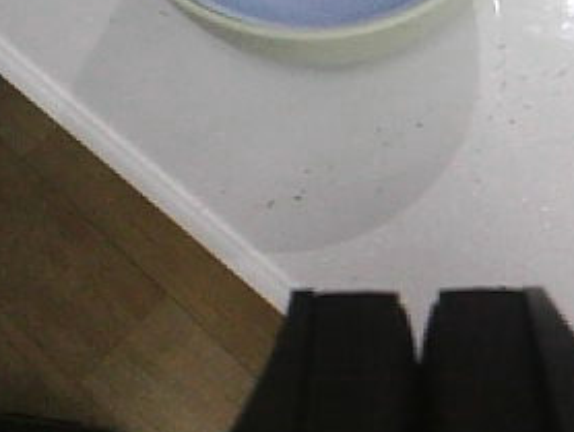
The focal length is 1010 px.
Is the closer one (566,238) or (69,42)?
(566,238)

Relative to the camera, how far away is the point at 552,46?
350mm

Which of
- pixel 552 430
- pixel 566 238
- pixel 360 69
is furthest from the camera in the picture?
pixel 360 69

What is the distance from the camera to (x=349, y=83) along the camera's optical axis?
0.35m

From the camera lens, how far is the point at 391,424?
0.298 feet

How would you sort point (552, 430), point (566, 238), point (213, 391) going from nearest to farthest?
1. point (552, 430)
2. point (566, 238)
3. point (213, 391)

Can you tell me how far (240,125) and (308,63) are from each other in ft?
0.13

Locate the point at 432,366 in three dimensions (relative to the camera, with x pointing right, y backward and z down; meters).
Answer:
(0.014, -0.102, 0.015)

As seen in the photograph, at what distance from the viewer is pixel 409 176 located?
34.0 cm

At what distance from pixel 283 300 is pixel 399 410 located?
240mm

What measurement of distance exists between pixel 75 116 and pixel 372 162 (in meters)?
0.10

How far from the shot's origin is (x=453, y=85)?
349 millimetres

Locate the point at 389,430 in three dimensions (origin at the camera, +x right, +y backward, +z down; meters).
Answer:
(0.009, -0.090, 0.018)

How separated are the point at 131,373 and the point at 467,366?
3.339ft

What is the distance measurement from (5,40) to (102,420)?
29.85 inches

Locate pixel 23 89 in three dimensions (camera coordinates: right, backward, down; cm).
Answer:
(-9.2, -37.0, -4.5)

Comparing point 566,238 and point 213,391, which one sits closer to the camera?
point 566,238

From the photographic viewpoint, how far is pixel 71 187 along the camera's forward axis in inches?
46.05

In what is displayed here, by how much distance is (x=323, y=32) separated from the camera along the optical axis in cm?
29.6

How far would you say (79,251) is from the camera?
1.14 m

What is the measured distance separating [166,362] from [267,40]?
0.82 meters

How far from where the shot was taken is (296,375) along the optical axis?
0.322ft

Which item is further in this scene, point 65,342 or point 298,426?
point 65,342
